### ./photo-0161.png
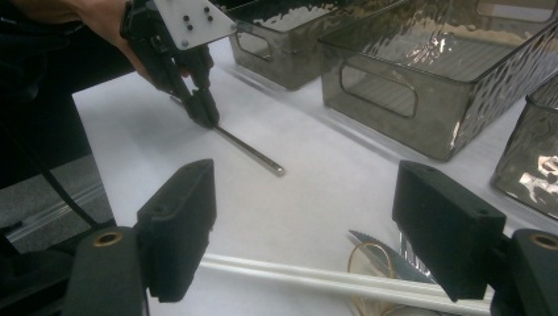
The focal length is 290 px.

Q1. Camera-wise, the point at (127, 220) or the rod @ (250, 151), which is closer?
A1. The point at (127, 220)

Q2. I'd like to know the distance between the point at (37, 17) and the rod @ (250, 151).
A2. 24.0cm

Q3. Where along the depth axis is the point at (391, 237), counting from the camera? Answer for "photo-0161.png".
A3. 20.0cm

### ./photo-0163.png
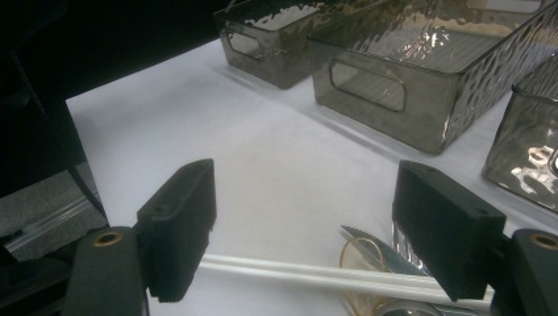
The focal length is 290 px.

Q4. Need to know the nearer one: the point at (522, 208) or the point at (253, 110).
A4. The point at (522, 208)

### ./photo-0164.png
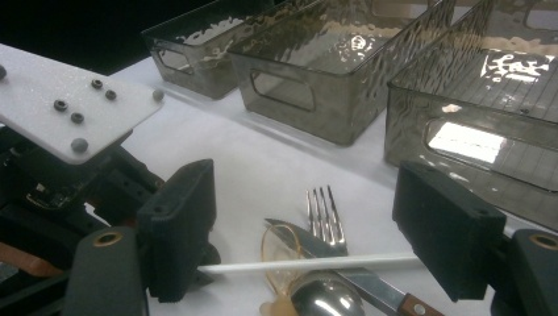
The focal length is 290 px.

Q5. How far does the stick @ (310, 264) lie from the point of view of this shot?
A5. 18.4cm

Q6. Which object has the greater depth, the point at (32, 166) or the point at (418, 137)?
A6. The point at (418, 137)

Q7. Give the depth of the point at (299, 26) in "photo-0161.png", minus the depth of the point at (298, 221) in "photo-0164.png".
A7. 10.2cm

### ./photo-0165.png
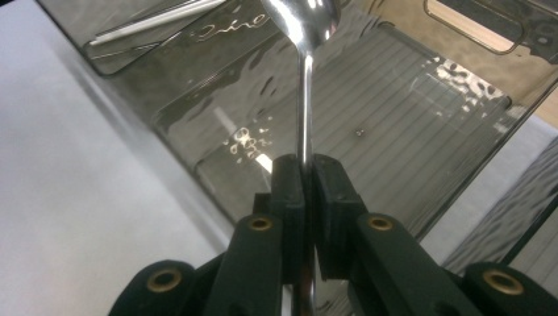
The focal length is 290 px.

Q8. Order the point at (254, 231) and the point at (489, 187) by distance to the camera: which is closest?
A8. The point at (254, 231)

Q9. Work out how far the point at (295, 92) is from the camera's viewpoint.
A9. 27.1cm

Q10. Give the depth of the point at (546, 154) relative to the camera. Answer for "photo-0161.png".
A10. 17.3cm

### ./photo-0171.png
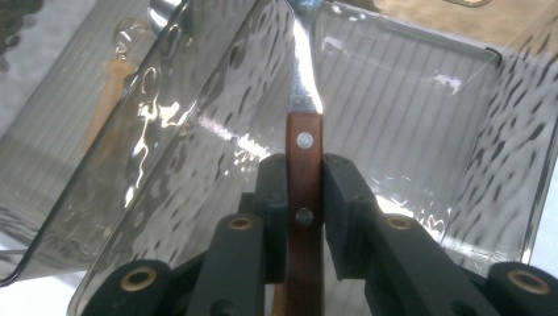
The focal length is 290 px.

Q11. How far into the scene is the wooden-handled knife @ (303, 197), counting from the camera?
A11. 8.7cm

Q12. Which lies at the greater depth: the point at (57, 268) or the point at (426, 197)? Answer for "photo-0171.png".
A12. The point at (426, 197)

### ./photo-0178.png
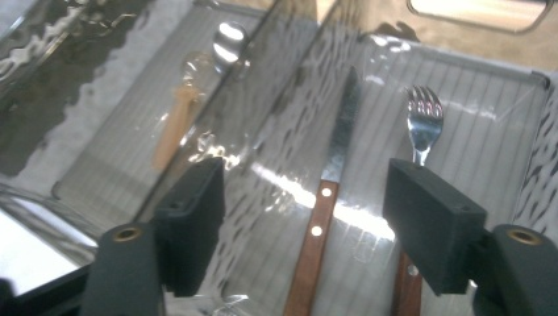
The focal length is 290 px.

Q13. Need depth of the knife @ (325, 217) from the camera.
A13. 19.9cm

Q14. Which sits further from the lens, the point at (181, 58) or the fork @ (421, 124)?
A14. The point at (181, 58)

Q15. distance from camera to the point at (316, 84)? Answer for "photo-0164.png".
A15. 24.7cm

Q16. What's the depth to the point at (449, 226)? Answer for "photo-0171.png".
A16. 17.7cm

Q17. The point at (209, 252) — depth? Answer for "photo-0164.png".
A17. 19.5cm

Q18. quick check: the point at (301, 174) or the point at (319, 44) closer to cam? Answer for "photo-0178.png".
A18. The point at (319, 44)

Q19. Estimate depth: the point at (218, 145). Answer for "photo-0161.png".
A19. 30.9cm

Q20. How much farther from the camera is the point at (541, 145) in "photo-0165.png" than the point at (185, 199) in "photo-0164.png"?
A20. 16.8cm

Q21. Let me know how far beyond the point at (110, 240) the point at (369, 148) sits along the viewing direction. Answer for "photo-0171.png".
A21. 7.9cm

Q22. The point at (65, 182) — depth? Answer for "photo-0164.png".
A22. 14.3cm

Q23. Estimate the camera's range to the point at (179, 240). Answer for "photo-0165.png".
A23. 21.7cm

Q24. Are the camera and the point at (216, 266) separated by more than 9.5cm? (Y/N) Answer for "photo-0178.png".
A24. Y

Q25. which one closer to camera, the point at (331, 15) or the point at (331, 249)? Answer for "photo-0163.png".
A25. The point at (331, 249)

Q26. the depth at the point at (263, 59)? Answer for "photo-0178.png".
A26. 20.5cm

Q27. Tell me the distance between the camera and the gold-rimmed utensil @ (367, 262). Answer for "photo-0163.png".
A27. 18.5cm

